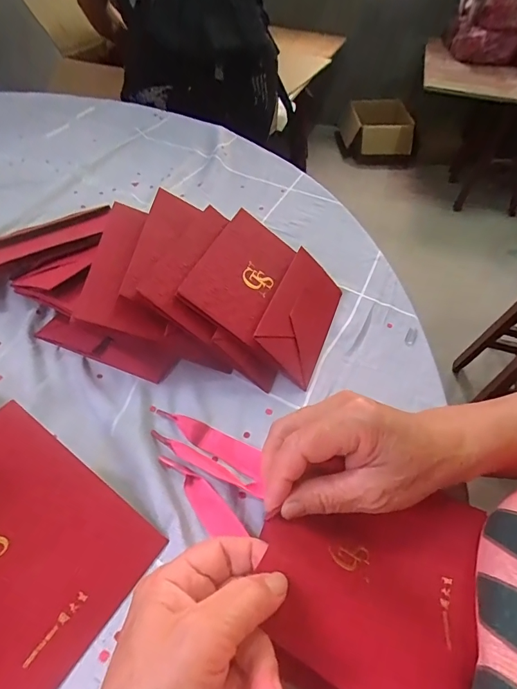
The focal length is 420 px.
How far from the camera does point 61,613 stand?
9.39 inches

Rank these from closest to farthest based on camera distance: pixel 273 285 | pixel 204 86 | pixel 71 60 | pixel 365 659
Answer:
pixel 365 659, pixel 273 285, pixel 204 86, pixel 71 60

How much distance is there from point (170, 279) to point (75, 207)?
306 millimetres

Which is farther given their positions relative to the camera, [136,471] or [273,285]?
[273,285]

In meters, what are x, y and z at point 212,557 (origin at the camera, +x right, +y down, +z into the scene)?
(-0.024, 0.113, 0.222)

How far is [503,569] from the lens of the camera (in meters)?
0.229

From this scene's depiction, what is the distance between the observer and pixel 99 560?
258mm

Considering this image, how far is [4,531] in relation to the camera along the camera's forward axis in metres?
0.243

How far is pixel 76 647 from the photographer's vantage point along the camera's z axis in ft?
0.772

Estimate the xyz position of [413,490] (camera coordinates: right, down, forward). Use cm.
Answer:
(9.1, 8.6, 24.5)

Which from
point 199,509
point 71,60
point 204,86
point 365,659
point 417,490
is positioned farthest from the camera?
point 71,60

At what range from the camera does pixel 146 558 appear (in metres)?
0.269

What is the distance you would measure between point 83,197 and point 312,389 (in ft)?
1.463

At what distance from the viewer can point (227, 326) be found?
1.143ft

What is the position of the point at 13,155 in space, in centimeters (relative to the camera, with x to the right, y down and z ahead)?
(-40.2, -30.9, 68.4)

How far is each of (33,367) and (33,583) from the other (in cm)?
19.6

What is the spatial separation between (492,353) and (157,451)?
1435mm

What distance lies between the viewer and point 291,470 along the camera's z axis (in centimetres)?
24.2

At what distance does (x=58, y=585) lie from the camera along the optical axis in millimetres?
244

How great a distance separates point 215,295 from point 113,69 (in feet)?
5.146

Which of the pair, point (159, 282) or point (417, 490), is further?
point (159, 282)

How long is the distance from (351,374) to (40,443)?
25.5 cm

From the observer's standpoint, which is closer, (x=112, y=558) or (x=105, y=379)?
(x=112, y=558)
